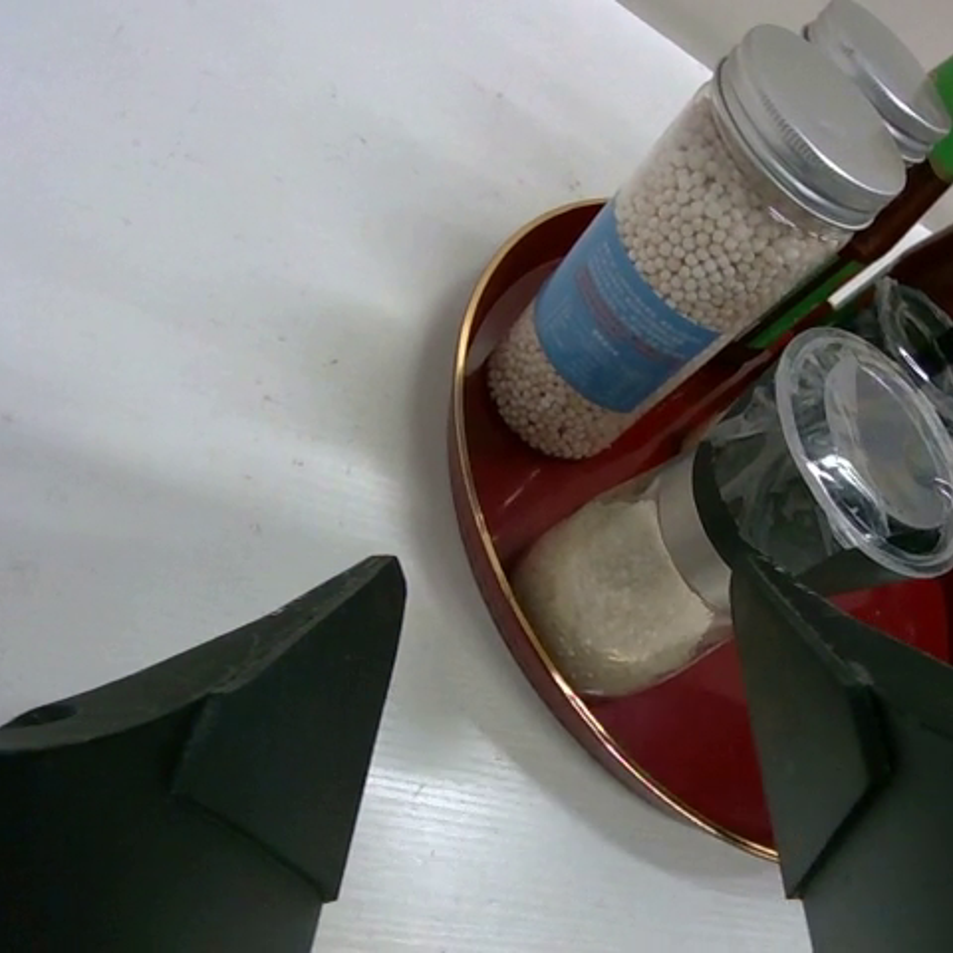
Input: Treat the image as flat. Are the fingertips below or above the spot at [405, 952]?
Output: above
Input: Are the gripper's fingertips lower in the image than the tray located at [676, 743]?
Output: no
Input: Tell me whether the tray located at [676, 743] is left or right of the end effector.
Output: right
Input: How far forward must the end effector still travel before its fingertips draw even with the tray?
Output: 2.1 centimeters
